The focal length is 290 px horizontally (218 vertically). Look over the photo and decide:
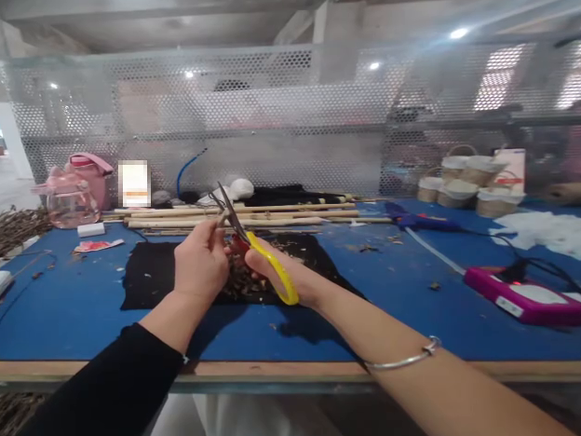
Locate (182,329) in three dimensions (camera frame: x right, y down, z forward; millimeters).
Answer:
(-106, 148, 285)

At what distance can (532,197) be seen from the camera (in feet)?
3.483

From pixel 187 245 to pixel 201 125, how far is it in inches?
20.76

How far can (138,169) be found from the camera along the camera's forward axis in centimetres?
70.8

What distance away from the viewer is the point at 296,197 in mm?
791

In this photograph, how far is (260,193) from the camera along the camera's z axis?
0.790m

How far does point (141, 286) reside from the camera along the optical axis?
404mm

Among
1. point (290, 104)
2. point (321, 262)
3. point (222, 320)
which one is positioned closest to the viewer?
point (222, 320)

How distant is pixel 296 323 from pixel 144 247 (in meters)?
0.316

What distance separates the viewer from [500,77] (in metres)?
8.641

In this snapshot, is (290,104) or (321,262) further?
(290,104)

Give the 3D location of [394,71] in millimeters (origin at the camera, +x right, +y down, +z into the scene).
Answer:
(2097, -4144, 6820)

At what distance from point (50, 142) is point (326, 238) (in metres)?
0.761

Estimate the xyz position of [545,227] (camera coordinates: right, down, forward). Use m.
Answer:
(0.433, 0.015, 0.709)

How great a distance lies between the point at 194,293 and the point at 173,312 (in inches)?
1.29

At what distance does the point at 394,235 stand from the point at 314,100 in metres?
0.466

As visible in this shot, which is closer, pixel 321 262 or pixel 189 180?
pixel 321 262

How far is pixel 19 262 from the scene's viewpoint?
40.9 cm

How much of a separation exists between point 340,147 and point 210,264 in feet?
2.292

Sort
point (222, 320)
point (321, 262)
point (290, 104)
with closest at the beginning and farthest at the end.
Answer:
point (222, 320) < point (321, 262) < point (290, 104)

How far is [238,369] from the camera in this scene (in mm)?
311

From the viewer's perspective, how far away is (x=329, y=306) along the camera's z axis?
334 mm

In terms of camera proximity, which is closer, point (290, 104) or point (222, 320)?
point (222, 320)
